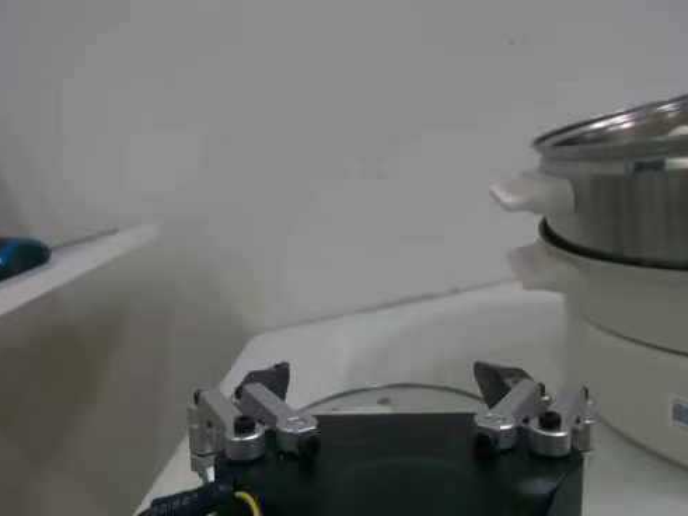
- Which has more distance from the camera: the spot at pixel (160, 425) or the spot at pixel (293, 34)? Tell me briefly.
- The spot at pixel (160, 425), I'd say.
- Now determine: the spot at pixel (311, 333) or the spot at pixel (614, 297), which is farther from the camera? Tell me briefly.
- That's the spot at pixel (311, 333).
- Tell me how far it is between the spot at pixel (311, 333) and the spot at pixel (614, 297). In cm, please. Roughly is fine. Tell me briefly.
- ~45 centimetres
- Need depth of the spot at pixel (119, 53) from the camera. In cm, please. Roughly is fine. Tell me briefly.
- Estimated at 64 centimetres.
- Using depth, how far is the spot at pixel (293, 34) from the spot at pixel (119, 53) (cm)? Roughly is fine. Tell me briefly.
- I get 24 centimetres.
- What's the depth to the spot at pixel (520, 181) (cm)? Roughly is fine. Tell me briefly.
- About 34 centimetres from the camera.
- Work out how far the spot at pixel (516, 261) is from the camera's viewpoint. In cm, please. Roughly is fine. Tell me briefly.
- The depth is 37 centimetres.
